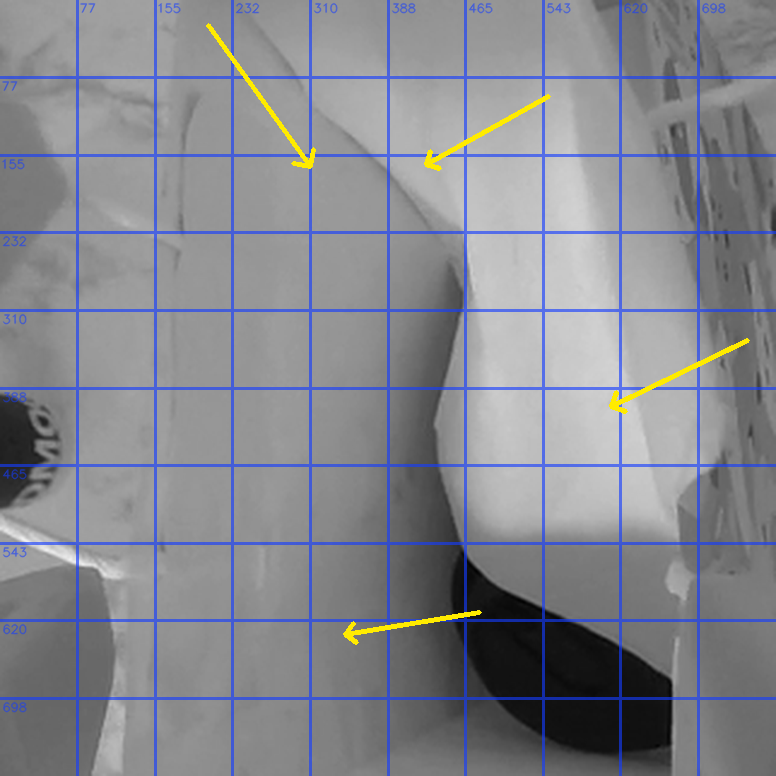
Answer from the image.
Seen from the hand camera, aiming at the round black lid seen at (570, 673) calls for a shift down.
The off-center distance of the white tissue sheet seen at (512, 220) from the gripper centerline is 2.6 cm to the right.
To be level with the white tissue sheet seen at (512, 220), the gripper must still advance 13.3 cm.
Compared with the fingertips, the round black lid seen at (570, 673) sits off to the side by 5.3 cm to the right.
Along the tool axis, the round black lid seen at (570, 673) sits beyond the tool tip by 14.1 cm.
